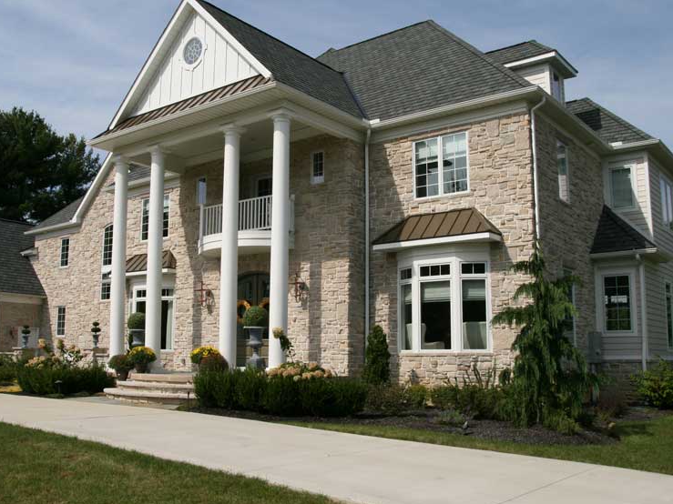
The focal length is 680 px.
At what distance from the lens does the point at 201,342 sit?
1997 cm

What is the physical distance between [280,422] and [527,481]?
18.5ft

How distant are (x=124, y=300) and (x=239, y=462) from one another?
41.9ft

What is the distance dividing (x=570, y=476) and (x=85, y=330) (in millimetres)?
22841

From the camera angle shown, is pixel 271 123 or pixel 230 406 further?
pixel 271 123

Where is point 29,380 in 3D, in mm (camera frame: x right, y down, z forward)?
(-7606, 3195, 16508)

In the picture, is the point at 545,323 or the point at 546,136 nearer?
the point at 545,323

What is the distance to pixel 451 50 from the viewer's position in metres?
19.0

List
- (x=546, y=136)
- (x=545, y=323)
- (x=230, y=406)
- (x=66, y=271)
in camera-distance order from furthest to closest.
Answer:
(x=66, y=271) → (x=546, y=136) → (x=230, y=406) → (x=545, y=323)

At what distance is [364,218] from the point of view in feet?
58.1

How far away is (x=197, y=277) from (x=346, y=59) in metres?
8.47

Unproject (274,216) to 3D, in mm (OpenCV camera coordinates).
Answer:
(-1473, -852, 16140)

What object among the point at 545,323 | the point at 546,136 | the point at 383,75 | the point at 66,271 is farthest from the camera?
the point at 66,271

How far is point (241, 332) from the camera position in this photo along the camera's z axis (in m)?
20.1

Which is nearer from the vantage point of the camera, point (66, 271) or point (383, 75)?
point (383, 75)

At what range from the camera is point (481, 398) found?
481 inches

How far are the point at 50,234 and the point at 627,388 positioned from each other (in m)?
24.3

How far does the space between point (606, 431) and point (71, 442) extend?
7989 millimetres

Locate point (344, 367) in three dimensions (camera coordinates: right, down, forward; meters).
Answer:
(0.19, 2.80, 16.62)

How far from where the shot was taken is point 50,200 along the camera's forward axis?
155ft

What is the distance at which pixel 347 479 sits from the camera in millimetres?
7091

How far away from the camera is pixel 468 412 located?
11930mm

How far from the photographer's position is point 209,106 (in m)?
16.7
